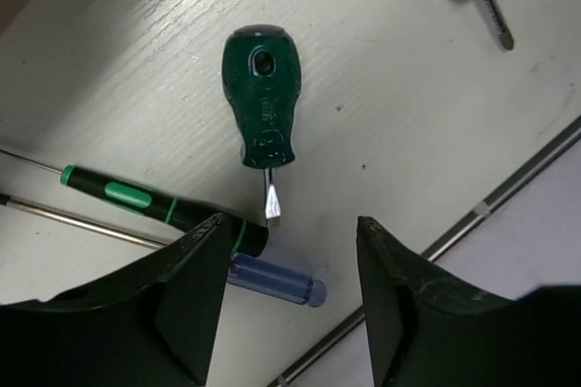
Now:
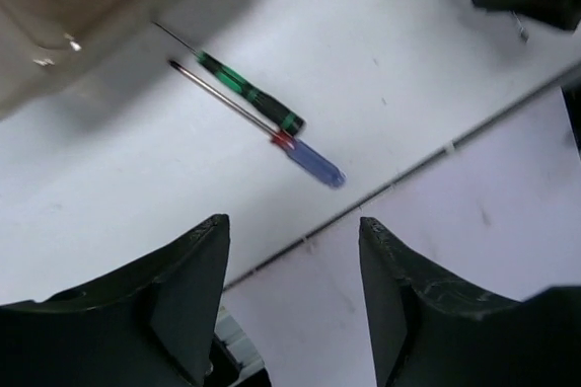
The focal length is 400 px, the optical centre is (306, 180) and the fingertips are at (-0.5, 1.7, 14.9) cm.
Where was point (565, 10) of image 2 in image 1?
out of view
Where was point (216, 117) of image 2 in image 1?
[94, 254]
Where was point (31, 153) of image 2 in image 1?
out of view
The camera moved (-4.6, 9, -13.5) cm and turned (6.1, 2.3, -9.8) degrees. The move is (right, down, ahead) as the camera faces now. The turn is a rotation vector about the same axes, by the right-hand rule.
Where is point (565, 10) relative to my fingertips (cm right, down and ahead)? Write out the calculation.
Same point in image 1: out of view, so can't triangulate
Depth by eye: about 25.5 cm
Right of the camera: about 16.8 cm
Down from the camera: about -11.0 cm
Offset = (right, down, depth) - fingertips = (16.8, -11.0, 25.5) - (-0.5, 1.7, 14.9) = (17.3, -12.7, 10.6) cm
Would closing now pinch that exact spot? no
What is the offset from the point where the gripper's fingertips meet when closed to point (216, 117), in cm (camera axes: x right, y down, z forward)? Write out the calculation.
Same point in image 1: (94, 254)
Lens distortion: small
Without the rotation = (94, 254) rotated by (-6.1, -2.3, 9.8) degrees = (54, 260)
Parallax in x = 54 - 216 = -162 px
Pixels from centre = 54 - 306 = -252 px
Depth = (focal length * move right - pixels from centre * move ahead) / parallax = (400 * (-4.6) - (-252) * (-13.5)) / (-162) = (-1840 - 3402) / (-162) = -5242 / (-162) = 32.4 cm
Right of the camera = (x - centre x) * depth / focal length = (216 - 306) * 32.4 / 400 = -7.3 cm
Down from the camera = (y - centre y) * depth / focal length = (117 - 180) * 32.4 / 400 = -5.1 cm
Offset = (right, down, depth) - fingertips = (-7.3, -5.1, 32.4) - (-0.5, 1.7, 14.9) = (-6.8, -6.8, 17.5) cm
Would closing now pinch that exact spot? no
